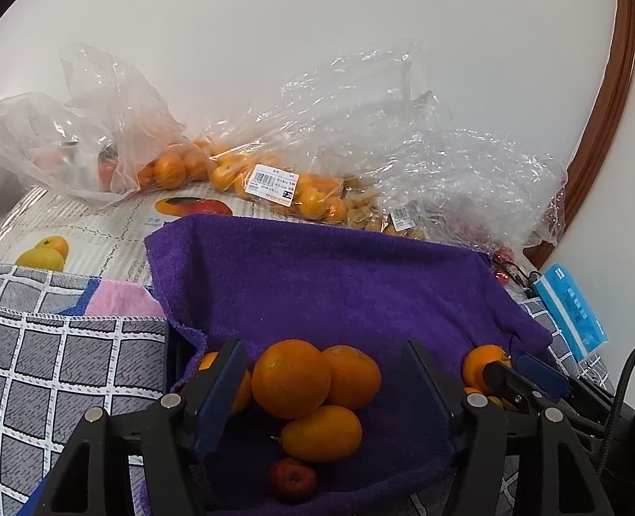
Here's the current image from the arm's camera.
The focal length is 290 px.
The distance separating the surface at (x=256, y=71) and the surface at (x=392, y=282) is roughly 31 cm.
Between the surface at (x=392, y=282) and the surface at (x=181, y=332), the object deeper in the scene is the surface at (x=392, y=282).
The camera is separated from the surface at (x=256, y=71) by 30 cm.
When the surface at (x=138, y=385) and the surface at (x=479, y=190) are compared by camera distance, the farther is the surface at (x=479, y=190).
